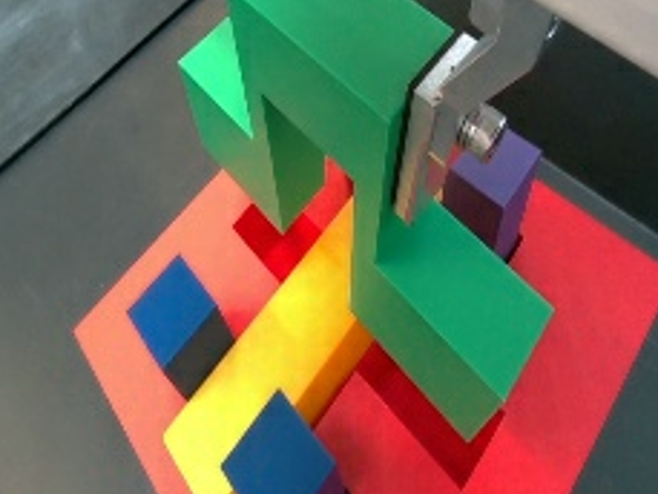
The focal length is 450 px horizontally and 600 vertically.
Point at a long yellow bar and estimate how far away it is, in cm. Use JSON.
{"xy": [260, 383], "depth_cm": 19.9}
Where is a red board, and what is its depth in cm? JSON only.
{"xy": [601, 325], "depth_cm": 21.3}
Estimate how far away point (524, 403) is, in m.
0.20
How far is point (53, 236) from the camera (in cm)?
36.6
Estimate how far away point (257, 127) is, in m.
0.17
